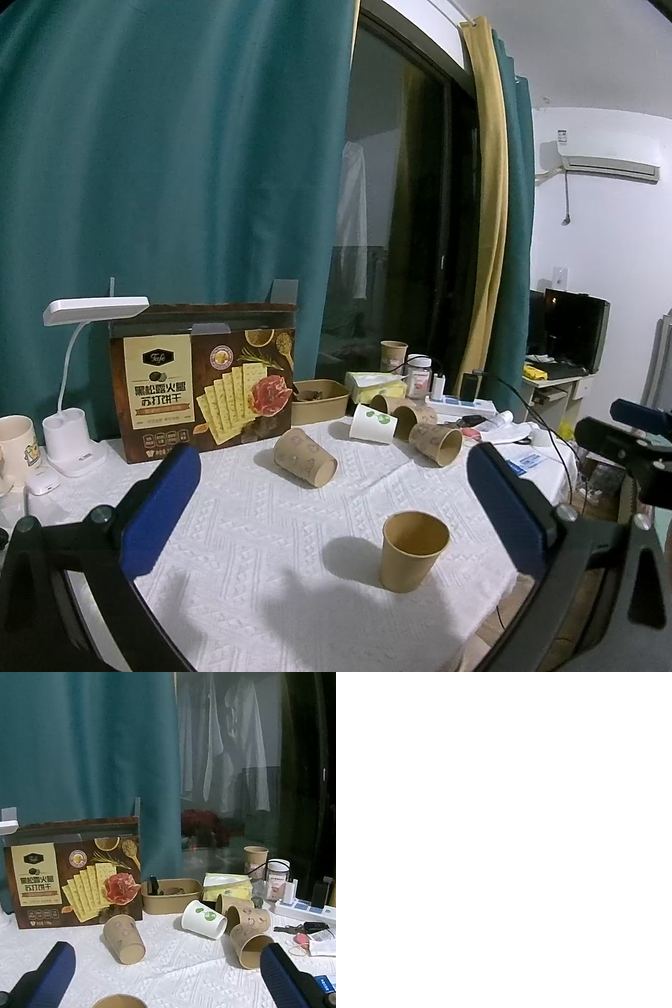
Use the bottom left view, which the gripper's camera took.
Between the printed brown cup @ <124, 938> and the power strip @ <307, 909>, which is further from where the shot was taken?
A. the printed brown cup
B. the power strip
B. the power strip
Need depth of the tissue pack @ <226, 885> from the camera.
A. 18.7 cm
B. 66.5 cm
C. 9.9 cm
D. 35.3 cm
B. 66.5 cm
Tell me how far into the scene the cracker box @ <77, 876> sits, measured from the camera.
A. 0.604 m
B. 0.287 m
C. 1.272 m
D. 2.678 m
A. 0.604 m
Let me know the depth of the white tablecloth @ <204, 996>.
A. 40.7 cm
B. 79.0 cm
A. 40.7 cm
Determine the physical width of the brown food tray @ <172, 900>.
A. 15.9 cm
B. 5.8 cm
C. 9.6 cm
A. 15.9 cm
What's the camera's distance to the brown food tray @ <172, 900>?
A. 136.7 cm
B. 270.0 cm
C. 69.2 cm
C. 69.2 cm
